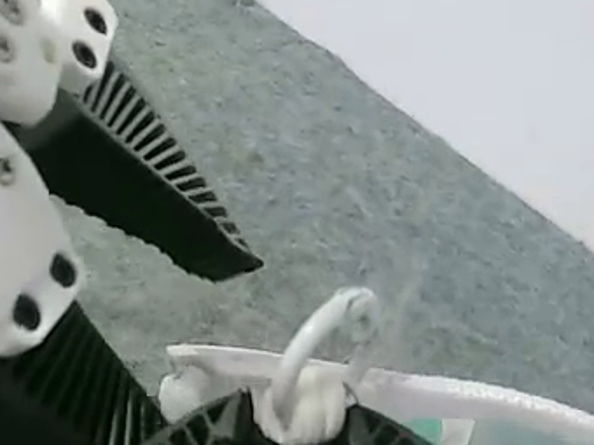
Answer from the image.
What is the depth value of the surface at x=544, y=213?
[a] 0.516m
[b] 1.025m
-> [a]
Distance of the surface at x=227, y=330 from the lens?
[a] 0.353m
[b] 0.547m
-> [a]
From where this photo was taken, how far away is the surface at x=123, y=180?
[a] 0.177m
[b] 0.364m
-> [a]
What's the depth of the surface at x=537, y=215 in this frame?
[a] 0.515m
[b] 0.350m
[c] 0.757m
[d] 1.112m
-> [a]
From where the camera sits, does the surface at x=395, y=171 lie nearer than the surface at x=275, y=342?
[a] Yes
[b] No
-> [b]
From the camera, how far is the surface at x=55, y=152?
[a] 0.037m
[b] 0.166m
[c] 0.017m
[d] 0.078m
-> [b]
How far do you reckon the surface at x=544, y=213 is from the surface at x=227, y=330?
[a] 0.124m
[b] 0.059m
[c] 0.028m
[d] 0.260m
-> [d]
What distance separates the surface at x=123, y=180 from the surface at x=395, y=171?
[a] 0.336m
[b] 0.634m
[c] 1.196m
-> [a]
